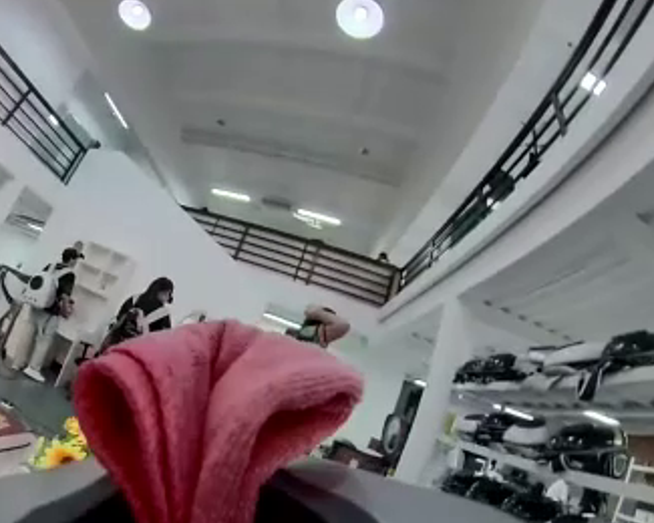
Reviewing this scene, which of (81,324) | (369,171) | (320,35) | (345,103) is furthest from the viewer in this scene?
(369,171)

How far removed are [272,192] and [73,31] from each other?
491.2cm

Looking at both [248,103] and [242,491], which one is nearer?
[242,491]

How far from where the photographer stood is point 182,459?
59mm

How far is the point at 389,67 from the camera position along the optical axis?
14.177 ft

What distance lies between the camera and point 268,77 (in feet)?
15.444

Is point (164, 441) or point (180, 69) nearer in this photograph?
point (164, 441)

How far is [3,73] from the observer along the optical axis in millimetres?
2076

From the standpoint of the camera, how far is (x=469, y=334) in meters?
2.800

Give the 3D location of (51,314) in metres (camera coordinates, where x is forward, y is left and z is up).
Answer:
(2.382, 2.986, -0.551)

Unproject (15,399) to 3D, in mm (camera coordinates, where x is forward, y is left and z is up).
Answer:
(1435, 2465, -1141)

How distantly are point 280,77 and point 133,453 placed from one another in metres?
5.582

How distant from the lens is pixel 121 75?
398.9 centimetres

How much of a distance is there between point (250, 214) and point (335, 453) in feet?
18.819

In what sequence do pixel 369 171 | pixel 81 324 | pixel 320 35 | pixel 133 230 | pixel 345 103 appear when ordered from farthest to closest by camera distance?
pixel 369 171, pixel 345 103, pixel 320 35, pixel 133 230, pixel 81 324

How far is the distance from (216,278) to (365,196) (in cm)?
390.1

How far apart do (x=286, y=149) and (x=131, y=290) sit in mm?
4172

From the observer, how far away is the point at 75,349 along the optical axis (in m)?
2.482

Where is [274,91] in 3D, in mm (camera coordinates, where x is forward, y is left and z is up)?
(4932, 717, 2909)

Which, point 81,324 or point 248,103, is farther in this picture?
point 248,103

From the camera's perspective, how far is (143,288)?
10.553 ft

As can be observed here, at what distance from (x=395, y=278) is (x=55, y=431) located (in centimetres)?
508.5

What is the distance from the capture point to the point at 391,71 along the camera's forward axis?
172.23 inches
